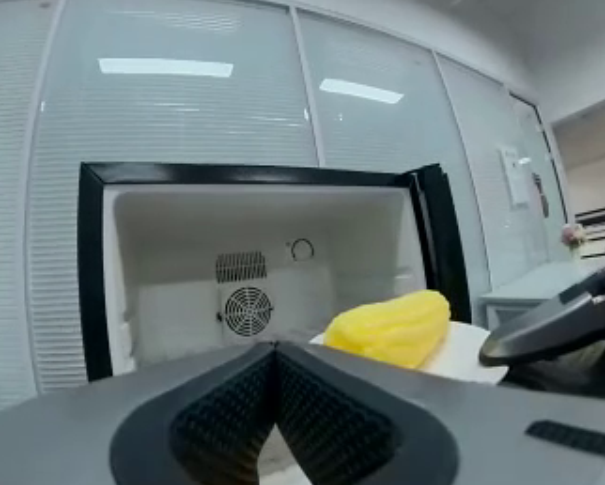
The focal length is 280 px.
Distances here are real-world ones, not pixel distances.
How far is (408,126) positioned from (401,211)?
4.045 feet

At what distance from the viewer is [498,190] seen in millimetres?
1753

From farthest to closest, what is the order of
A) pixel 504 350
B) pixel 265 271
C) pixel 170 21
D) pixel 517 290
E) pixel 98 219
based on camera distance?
pixel 517 290, pixel 170 21, pixel 265 271, pixel 98 219, pixel 504 350

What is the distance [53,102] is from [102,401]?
111.5 cm

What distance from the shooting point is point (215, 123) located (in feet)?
3.034

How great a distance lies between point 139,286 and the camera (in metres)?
0.367

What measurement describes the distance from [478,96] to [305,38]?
59.90 inches

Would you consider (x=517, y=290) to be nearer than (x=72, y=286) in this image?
No

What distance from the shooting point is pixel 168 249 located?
395 mm

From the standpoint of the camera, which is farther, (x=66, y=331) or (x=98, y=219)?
(x=66, y=331)

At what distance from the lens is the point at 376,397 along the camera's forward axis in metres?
0.073

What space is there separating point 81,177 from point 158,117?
2.672 ft

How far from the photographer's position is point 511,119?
6.930 ft

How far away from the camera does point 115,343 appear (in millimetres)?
191

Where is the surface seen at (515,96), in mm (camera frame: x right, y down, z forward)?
(2207, -1396, 2314)

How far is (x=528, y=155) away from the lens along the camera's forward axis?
2161mm

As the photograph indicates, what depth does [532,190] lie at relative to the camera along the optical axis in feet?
6.784

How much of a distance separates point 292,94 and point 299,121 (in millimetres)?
128

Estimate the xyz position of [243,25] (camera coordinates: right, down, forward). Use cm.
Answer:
(-24.9, -97.0, 102.9)

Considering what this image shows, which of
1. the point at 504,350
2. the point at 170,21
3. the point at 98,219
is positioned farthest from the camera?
the point at 170,21

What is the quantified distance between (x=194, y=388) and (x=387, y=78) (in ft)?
5.554

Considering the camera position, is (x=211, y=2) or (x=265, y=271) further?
(x=211, y=2)

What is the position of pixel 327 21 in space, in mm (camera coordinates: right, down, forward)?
(163, -1179, 1257)
